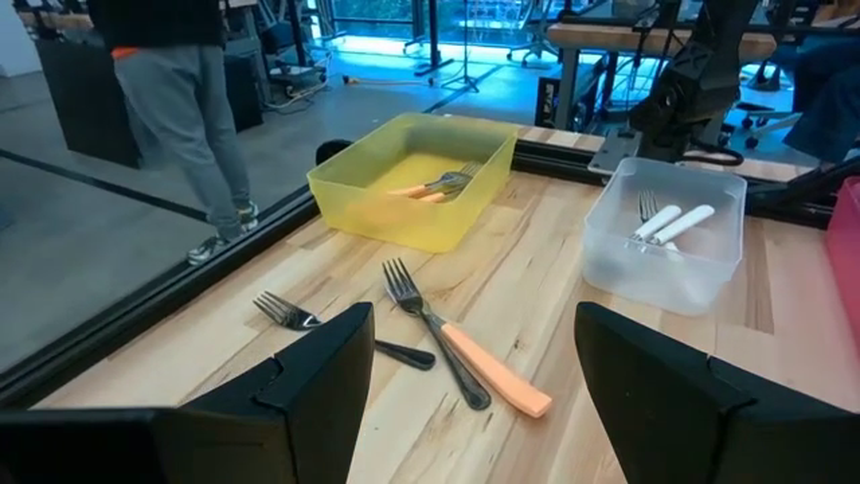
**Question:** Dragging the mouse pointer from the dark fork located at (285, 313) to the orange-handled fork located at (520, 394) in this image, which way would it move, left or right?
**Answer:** right

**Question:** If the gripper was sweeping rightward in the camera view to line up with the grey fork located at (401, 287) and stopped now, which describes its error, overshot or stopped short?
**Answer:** overshot

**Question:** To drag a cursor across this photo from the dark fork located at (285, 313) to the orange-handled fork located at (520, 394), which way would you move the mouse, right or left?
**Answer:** right

